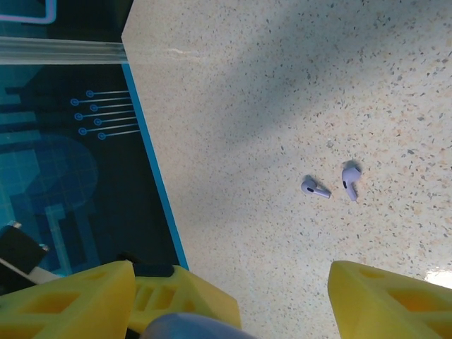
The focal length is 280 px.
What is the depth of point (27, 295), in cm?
6.9
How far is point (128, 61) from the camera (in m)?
0.737
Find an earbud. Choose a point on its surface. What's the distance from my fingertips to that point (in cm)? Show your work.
Where the fingertips would meet: pixel (231, 275), depth ≈ 9.3 cm
Earbud: pixel (350, 174), depth ≈ 25.2 cm
Forward = object depth - fingertip depth = 25.2 - 9.3 = 15.9 cm
Right of the fingertips ≈ 11.2 cm
Down from the fingertips ≈ -3.2 cm
Straight-line distance = √(forward² + right² + down²) = √(15.9² + 11.2² + (-3.2)²) = 19.7 cm
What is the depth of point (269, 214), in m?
0.372
